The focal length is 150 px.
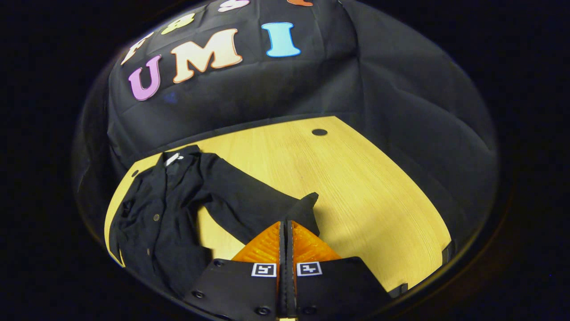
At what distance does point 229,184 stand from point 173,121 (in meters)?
0.632

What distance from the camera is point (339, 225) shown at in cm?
21.4

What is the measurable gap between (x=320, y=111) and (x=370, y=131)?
34.6 cm

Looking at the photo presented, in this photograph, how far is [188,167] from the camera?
338 millimetres

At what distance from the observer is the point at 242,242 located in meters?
0.205

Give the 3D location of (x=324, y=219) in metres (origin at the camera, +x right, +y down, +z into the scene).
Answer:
(0.073, 0.085, 0.228)

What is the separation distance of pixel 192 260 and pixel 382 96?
1003mm

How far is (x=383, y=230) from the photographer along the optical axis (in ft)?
0.615

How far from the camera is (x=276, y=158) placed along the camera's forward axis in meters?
0.373

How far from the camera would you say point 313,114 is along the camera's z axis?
739 millimetres

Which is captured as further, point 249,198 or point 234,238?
point 249,198

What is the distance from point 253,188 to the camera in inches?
11.68

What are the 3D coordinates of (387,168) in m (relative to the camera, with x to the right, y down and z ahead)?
(0.263, -0.016, 0.294)

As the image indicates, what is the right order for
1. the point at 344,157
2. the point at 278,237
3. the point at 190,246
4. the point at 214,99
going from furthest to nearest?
the point at 214,99
the point at 344,157
the point at 190,246
the point at 278,237

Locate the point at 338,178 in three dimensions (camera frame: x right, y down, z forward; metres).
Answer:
(0.122, 0.009, 0.294)

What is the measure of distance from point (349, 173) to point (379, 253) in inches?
8.05

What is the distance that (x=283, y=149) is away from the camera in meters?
0.400

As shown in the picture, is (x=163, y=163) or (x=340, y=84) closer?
(x=163, y=163)

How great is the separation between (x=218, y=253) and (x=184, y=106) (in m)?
0.747

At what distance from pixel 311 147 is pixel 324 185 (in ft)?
0.502

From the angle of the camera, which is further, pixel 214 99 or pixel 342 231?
pixel 214 99

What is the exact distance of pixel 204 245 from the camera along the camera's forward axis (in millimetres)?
202

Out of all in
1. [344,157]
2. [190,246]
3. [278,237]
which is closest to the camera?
[278,237]
